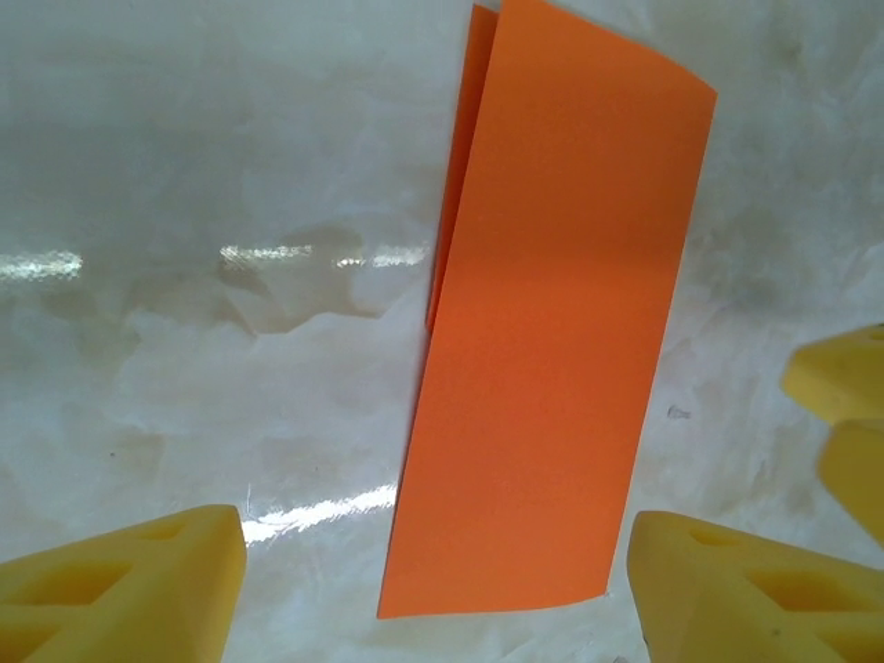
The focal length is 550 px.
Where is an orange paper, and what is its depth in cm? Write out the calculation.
Location: (594, 125)
Endpoints: (489, 610), (612, 33)
Span in the image = sqrt((612 - 489)^2 + (610 - 33)^2) = 590 px
Actual span ≈ 20.2 cm
Depth = focal length * actual span / span in the image = 550 * 20.2 / 590 = 18.8 cm
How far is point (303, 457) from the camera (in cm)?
15.4
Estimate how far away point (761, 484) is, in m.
0.258
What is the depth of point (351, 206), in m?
0.148
